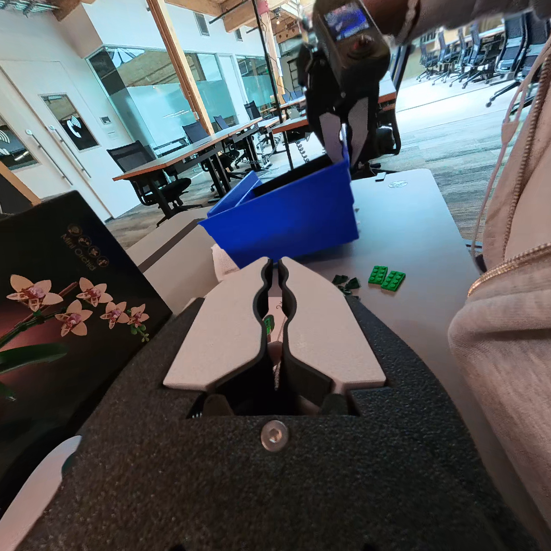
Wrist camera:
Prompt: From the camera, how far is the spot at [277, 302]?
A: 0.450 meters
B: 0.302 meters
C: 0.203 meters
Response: B

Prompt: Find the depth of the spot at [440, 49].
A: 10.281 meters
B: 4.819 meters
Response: B

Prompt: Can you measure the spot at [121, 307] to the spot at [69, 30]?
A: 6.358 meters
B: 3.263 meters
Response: A

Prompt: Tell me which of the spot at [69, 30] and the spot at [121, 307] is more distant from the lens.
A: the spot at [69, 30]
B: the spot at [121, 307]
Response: A

